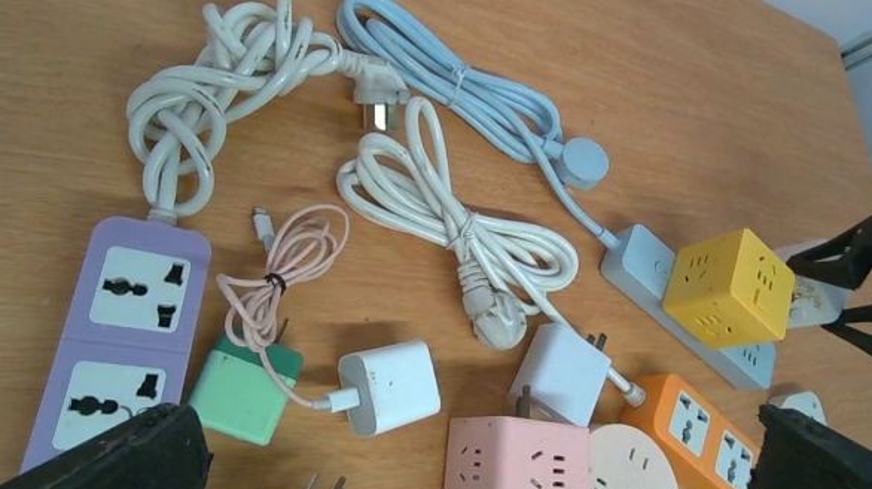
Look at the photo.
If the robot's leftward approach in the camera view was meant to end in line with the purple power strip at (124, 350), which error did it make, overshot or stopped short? Stopped short.
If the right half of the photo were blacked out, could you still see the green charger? Yes.
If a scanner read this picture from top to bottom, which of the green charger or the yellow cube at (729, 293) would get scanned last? The green charger.
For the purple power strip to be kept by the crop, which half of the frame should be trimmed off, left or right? Right.
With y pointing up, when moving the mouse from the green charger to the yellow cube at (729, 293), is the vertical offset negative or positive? Positive.
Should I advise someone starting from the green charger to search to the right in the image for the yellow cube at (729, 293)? Yes.
